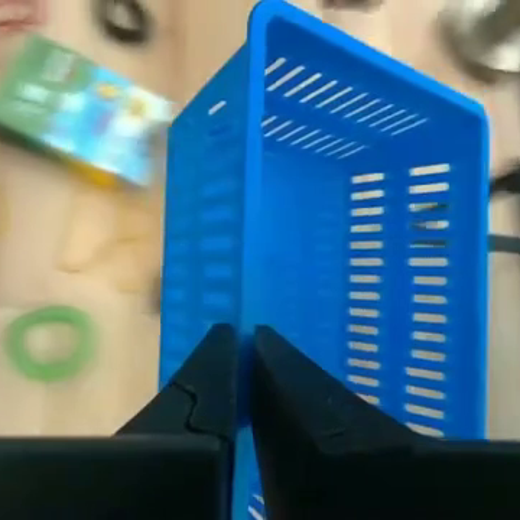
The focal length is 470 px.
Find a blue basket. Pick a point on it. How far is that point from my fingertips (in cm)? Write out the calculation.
Where the fingertips would meet: at (247, 342), depth ≈ 10.9 cm
Blue basket: at (327, 215), depth ≈ 19.2 cm
Ahead = object depth - fingertip depth = 19.2 - 10.9 = 8.3 cm
Right of the fingertips ≈ 4.1 cm
Down from the fingertips ≈ -3.8 cm
Straight-line distance = √(ahead² + right² + down²) = √(8.3² + 4.1² + (-3.8)²) = 10.0 cm
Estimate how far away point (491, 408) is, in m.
0.384
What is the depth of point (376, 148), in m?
0.186
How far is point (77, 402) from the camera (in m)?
0.298
